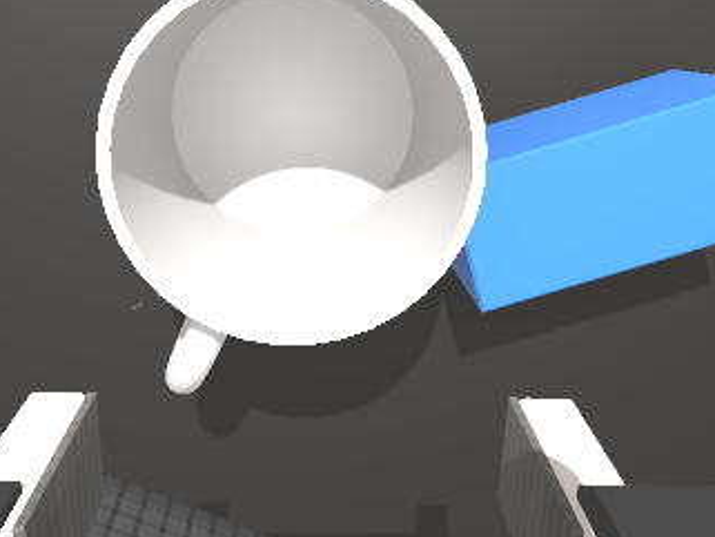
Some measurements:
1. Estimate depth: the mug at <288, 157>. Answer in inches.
10.0
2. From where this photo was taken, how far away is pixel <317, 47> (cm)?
24.4
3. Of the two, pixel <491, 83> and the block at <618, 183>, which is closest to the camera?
block at <618, 183>
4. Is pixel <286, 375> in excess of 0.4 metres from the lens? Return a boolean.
false
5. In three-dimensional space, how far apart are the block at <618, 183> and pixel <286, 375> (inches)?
5.5
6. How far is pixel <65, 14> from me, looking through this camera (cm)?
23.7
